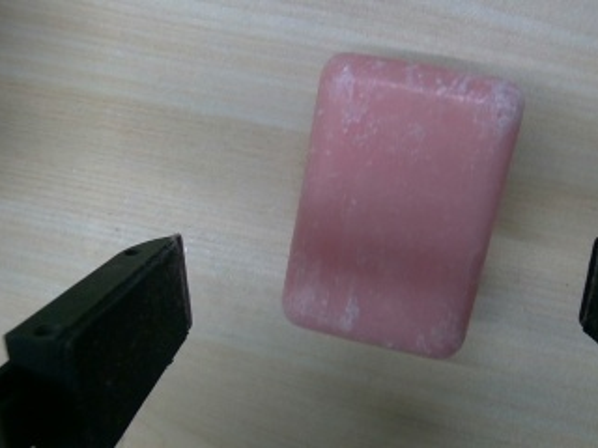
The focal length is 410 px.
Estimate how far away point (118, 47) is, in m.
0.139
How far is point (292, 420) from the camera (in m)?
0.151
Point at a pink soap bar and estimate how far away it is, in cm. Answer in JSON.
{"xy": [417, 122], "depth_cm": 9.9}
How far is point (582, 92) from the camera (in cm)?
12.1
